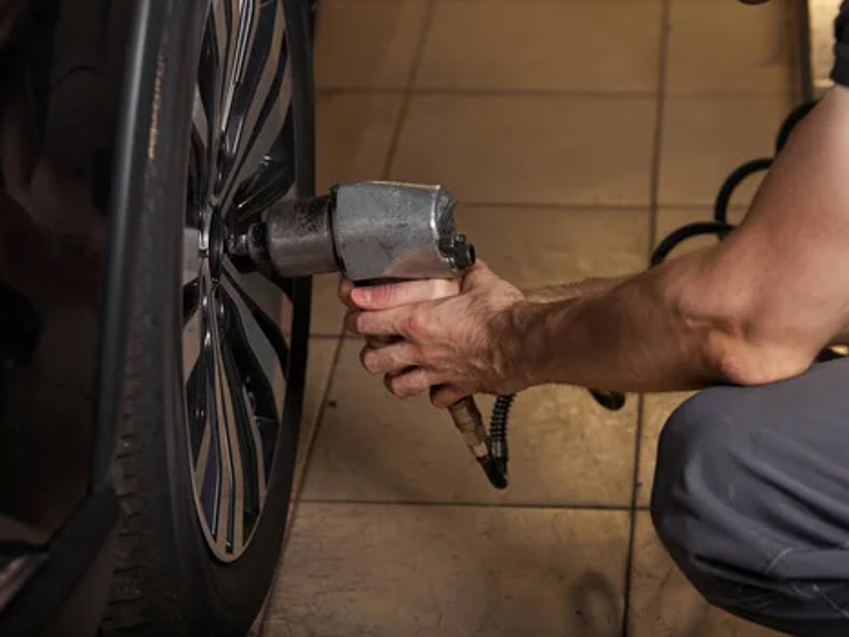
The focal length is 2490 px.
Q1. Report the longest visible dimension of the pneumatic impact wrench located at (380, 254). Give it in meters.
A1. Approx. 0.27 m

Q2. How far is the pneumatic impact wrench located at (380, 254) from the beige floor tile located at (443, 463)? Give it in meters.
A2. Approx. 0.39 m

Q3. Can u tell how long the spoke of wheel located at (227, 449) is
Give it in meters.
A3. Approx. 0.20 m

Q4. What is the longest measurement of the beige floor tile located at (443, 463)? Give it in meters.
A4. Approx. 0.29 m

